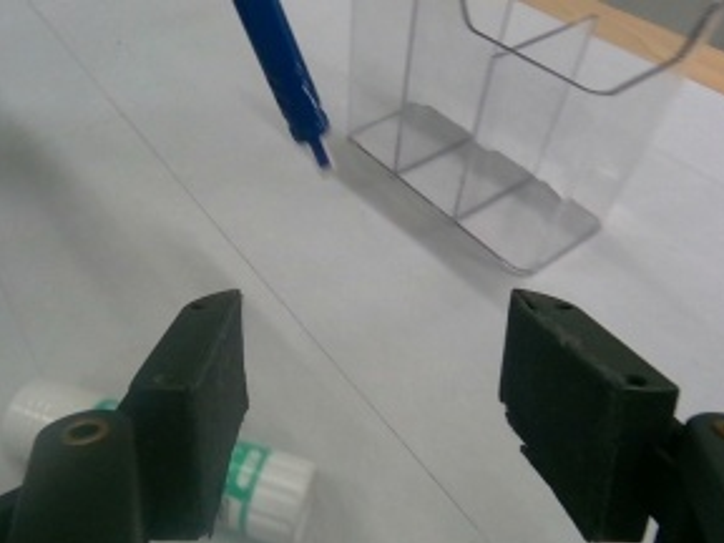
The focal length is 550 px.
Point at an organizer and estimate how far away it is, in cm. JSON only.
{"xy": [506, 101], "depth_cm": 19.2}
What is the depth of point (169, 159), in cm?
28.1
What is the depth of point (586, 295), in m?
0.225
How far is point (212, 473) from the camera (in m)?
0.082
